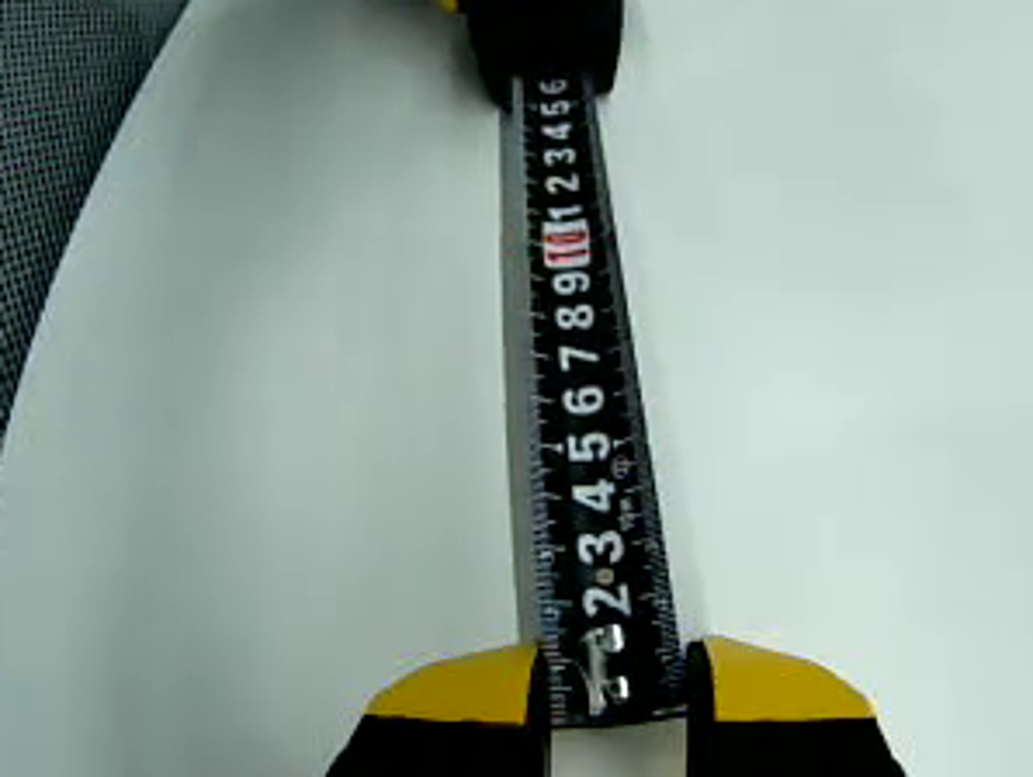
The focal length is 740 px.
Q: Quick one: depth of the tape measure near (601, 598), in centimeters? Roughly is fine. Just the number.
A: 12
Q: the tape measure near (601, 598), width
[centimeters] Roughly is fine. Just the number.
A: 2
